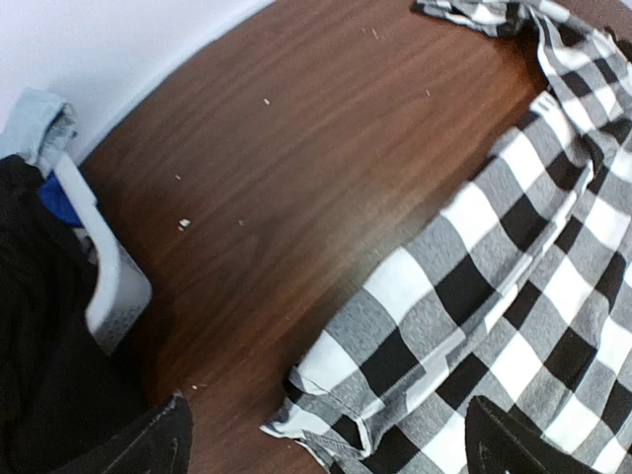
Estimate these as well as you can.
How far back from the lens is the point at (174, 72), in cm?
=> Around 32.5cm.
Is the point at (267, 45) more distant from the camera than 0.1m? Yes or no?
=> Yes.
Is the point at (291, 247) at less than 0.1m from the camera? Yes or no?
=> No.
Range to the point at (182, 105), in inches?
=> Around 12.2in.
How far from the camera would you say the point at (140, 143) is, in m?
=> Around 0.306m.
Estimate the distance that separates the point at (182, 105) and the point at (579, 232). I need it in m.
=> Around 0.404m.
